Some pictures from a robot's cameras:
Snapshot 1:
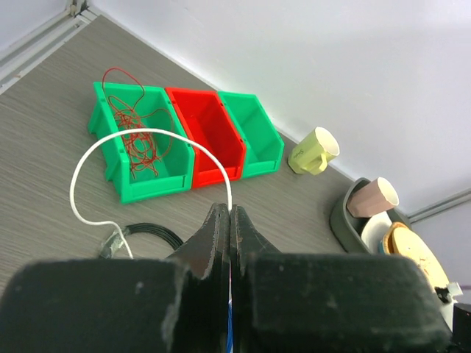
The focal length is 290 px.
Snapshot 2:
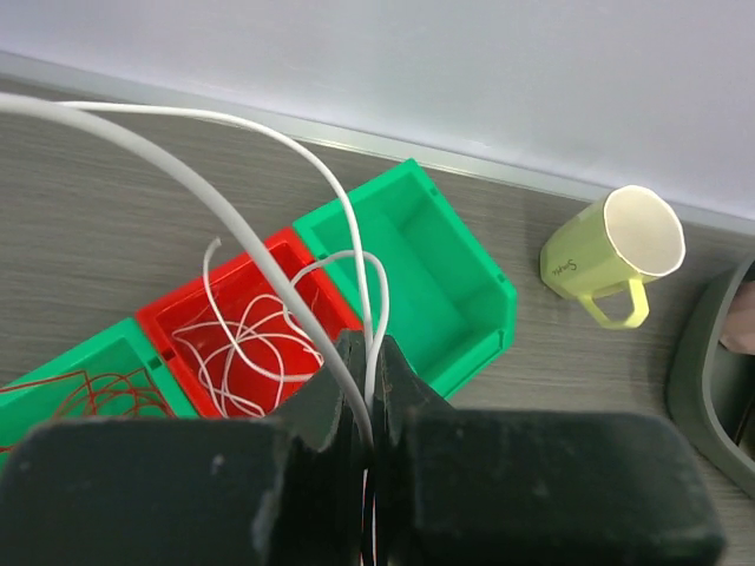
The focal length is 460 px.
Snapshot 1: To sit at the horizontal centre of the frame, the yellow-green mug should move left.
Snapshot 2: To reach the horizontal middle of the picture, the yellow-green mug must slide left.
